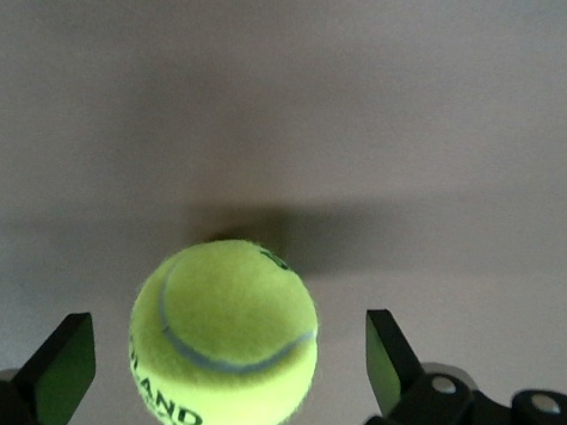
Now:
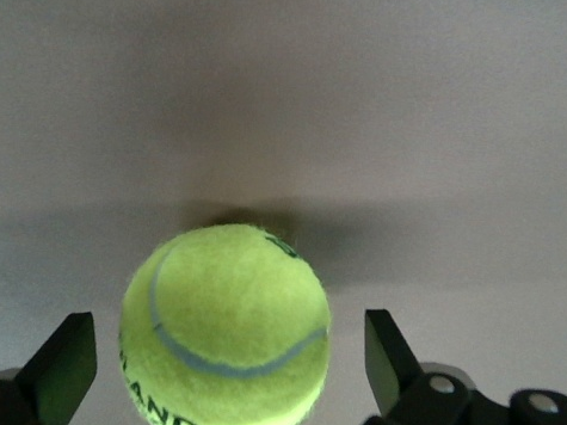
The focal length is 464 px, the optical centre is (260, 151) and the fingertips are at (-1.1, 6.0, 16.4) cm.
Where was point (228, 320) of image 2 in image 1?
[227, 323]
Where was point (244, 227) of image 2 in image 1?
[241, 242]
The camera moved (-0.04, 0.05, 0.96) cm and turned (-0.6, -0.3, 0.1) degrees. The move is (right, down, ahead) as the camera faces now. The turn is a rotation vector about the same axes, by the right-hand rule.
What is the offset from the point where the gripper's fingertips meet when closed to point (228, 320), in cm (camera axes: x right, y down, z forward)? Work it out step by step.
Match in image 1: (227, 323)
Lens distortion: small
Corrected for the turn = (227, 323) rotated by (0.6, 0.3, -0.1) degrees = (230, 317)
Disparity in y = 317 − 320 = -3 px, too small to triangulate
Depth ≈ 12.3 cm
Right of the camera = (x − centre x) × depth ÷ focal length = (228 − 260) × 12.3 ÷ 464 = -0.8 cm
Down from the camera = (y − centre y) × depth ÷ focal length = (320 − 151) × 12.3 ÷ 464 = 4.5 cm
Offset = (right, down, depth) − fingertips = (-0.8, 4.5, 12.3) − (-1.1, 6.0, 16.4) = (0.3, -1.5, -4.1) cm
Between the fingers? no
